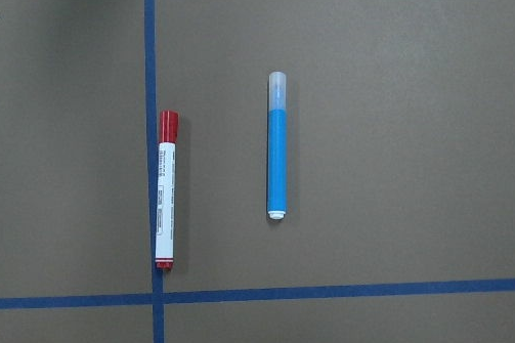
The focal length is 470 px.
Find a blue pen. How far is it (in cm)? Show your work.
Position in the image: (276, 201)
Endpoints: (276, 72), (276, 219)
Apparent size = 219 − 72 = 147 px
Actual size ≈ 13.4 cm
Distance from the camera = focal length × actual size ÷ apparent size = 470 × 13.4 ÷ 147 = 42.8 cm
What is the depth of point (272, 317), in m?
0.408
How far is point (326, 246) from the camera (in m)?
0.410
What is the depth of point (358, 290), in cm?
40.2
